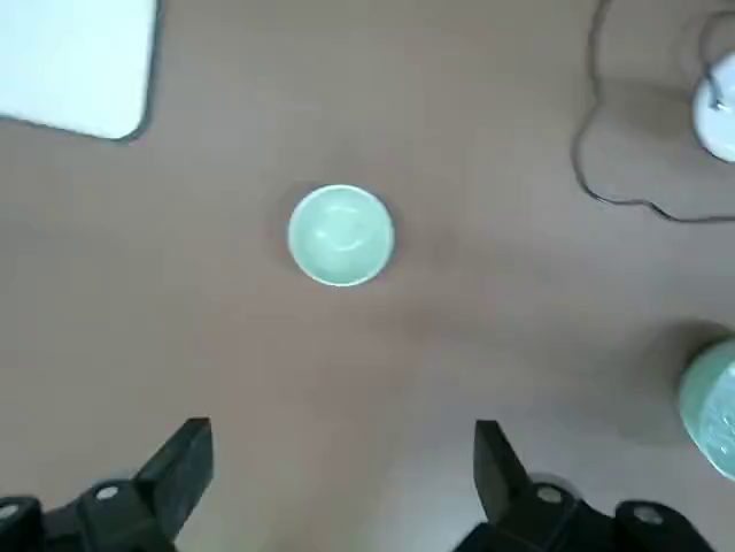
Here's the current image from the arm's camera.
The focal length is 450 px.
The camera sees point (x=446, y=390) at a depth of 63 cm.
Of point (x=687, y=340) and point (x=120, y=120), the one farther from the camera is point (x=687, y=340).
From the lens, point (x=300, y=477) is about 66 cm away.
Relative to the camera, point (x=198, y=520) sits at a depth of 67 cm.
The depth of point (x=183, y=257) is 58 cm.
